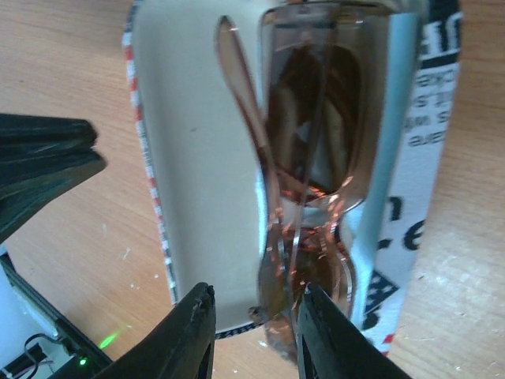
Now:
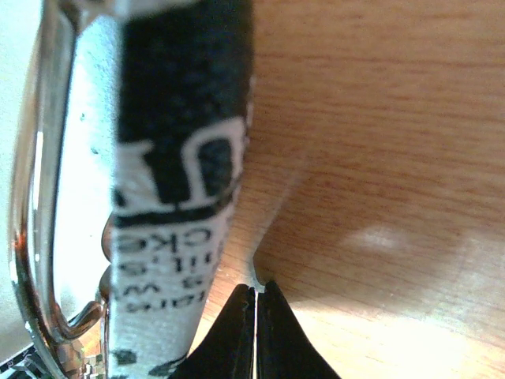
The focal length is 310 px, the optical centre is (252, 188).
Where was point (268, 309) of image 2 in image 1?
on the gripper
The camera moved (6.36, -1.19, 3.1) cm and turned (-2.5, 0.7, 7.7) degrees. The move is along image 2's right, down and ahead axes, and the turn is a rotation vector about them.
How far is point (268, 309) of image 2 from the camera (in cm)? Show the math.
Match in image 1: it moves with the camera, so can't triangulate
Depth by eye ≈ 7.4 cm
